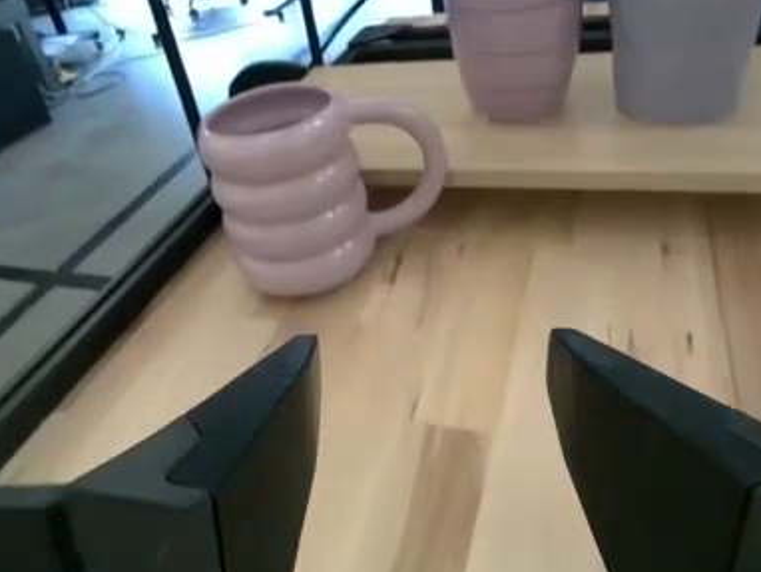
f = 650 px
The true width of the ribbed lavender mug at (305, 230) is 12.8 cm.
